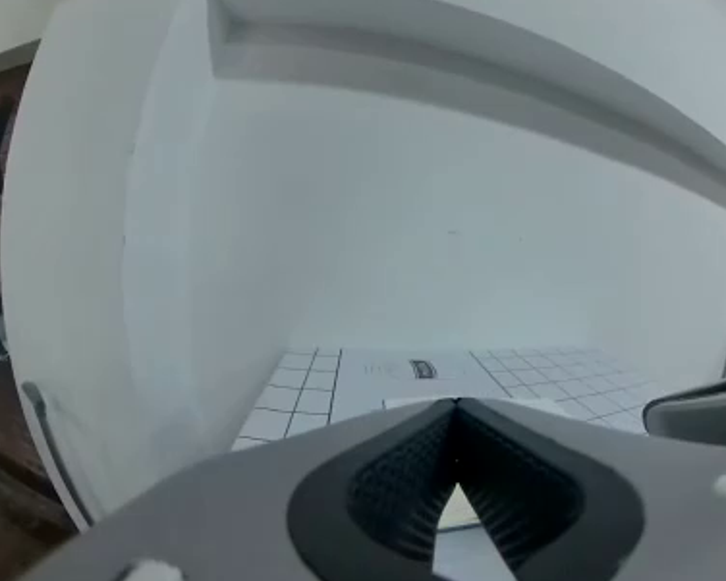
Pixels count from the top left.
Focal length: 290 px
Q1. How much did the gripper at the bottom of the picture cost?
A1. The photo can't tell me what the gripper cost.

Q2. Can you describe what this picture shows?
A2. A grey and black gripper points into a white-walled space with a white surface marked by black grid lines at the back.

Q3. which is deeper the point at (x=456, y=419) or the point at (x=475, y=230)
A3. the point at (x=475, y=230)

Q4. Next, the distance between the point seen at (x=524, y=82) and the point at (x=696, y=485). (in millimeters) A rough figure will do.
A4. approximately 810 mm

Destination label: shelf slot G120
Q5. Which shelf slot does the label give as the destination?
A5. Slot G120

